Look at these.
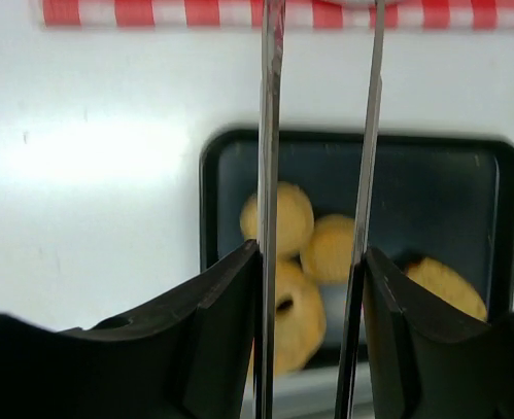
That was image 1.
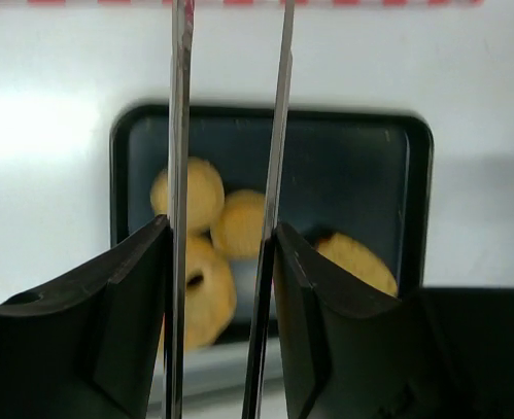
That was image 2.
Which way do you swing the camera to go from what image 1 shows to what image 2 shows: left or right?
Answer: Right
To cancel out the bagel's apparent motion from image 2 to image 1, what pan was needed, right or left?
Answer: Right
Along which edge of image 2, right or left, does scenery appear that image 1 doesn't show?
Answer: Right
